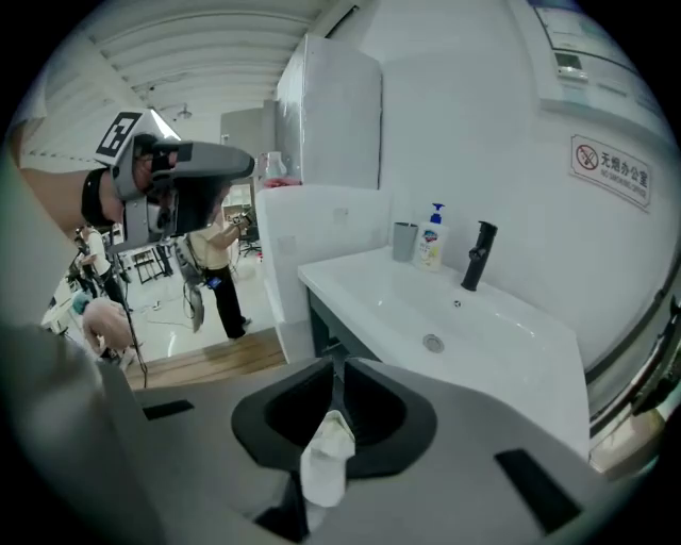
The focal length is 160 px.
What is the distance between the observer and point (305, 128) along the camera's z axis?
0.425m

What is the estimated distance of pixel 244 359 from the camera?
43.16 inches

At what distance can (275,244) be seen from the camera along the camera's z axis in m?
0.472

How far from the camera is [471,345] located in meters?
0.237

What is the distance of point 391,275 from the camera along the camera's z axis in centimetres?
46.0

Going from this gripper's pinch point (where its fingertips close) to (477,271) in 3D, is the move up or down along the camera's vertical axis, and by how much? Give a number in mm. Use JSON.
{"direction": "up", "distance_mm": 64}

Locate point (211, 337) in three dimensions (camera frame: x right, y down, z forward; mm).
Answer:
(-1312, 624, 1298)

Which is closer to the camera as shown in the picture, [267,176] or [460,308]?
[460,308]

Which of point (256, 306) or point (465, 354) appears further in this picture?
point (256, 306)

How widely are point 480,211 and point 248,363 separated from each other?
1.602 meters

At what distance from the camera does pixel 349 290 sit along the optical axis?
372 millimetres

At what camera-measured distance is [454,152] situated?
37.6 centimetres

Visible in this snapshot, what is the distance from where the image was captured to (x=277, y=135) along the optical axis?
0.663 meters

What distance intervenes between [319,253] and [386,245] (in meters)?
0.342

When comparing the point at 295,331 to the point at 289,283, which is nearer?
the point at 289,283

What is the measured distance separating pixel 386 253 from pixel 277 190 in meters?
0.434

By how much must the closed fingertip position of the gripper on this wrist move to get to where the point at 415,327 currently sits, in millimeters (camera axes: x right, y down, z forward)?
(149, 45, 178)

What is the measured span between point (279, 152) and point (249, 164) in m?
0.615

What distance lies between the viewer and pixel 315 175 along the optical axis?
0.517 metres

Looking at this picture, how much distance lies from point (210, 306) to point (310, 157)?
225.2cm

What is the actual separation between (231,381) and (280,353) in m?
1.337

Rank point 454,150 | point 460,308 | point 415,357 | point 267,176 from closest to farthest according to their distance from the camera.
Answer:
point 415,357, point 460,308, point 454,150, point 267,176

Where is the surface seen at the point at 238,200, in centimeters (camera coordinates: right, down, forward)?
(-309.5, -228.4, 410.6)

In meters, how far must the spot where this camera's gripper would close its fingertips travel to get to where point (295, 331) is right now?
0.595

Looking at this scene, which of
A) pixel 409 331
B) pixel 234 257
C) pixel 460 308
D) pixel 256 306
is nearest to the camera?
pixel 409 331

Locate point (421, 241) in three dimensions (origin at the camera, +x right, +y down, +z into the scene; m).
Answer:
(0.244, -0.106, 0.450)

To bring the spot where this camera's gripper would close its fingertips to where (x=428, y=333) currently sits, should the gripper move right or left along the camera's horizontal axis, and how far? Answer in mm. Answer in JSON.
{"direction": "right", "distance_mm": 171}
